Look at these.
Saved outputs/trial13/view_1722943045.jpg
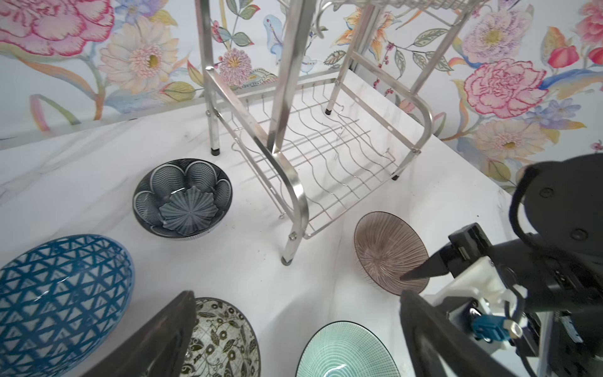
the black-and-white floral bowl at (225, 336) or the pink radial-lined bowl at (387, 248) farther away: the pink radial-lined bowl
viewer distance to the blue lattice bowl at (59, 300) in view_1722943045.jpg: 22.2 centimeters
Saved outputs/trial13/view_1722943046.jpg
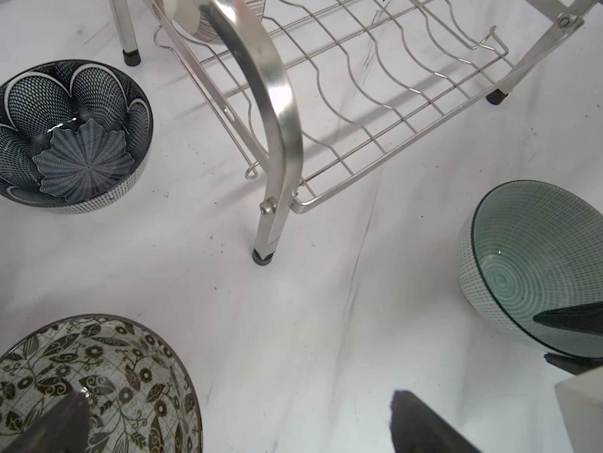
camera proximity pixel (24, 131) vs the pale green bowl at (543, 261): pixel (24, 131)
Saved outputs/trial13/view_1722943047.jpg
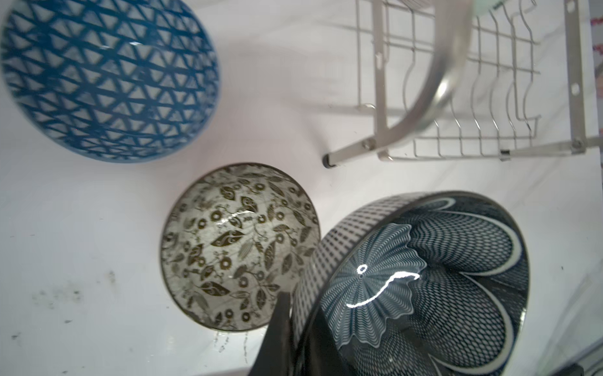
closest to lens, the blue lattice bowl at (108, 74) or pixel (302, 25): the blue lattice bowl at (108, 74)
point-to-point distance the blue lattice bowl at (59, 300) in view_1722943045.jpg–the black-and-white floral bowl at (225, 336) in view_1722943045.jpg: 17.6 centimeters
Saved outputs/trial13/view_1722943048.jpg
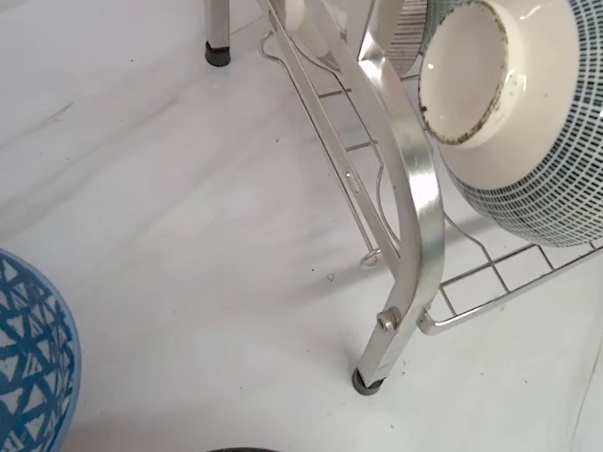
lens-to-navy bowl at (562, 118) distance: 15.9 centimeters
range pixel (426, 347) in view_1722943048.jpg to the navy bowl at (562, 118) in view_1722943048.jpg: 16.3 centimeters
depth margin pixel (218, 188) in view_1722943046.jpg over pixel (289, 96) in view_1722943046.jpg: 13.3 centimeters
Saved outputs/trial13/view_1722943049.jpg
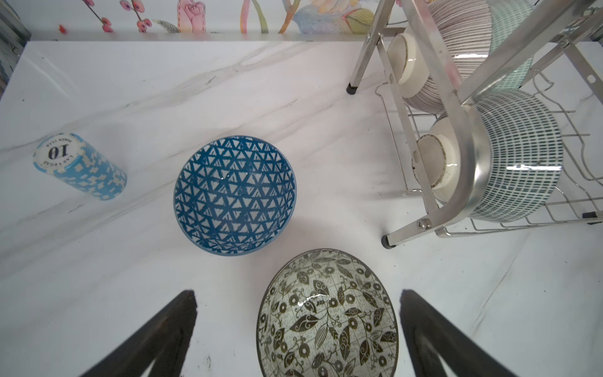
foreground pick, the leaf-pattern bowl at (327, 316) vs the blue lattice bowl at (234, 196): the leaf-pattern bowl
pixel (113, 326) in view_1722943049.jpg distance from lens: 20.5 centimeters
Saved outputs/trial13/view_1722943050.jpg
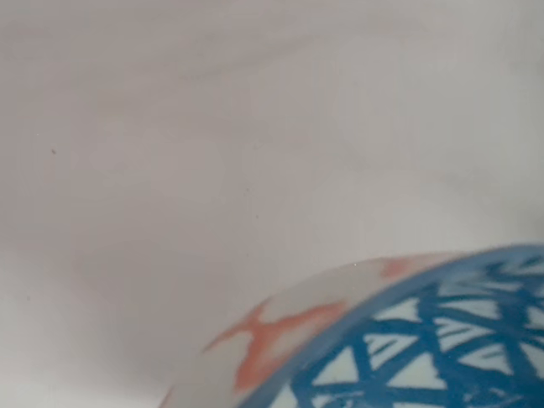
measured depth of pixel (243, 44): 17.4 centimeters
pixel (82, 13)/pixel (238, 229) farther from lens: pixel (238, 229)
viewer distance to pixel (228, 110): 17.2 centimeters
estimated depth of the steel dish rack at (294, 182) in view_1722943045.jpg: 21.1 centimeters
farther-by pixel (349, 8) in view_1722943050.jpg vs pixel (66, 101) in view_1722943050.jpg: 4.2 centimeters
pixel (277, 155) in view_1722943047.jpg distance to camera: 22.7 centimeters
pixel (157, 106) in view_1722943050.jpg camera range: 16.1 centimeters
